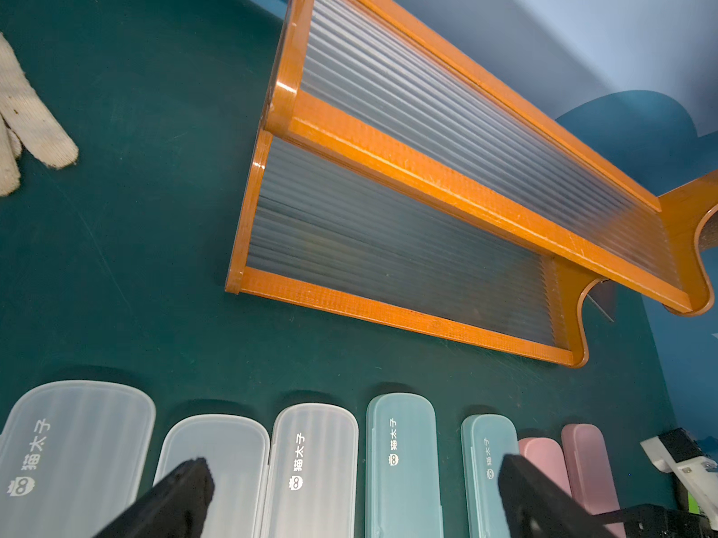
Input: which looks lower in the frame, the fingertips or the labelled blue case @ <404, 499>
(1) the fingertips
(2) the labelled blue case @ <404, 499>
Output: (2)
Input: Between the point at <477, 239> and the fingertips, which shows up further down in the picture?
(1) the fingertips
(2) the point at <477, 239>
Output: (1)
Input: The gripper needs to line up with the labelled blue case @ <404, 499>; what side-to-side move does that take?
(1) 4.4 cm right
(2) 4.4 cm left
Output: (1)
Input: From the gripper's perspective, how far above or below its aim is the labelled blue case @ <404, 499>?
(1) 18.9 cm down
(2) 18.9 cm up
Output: (1)
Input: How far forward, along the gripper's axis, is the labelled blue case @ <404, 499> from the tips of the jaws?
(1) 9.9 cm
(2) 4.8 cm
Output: (1)
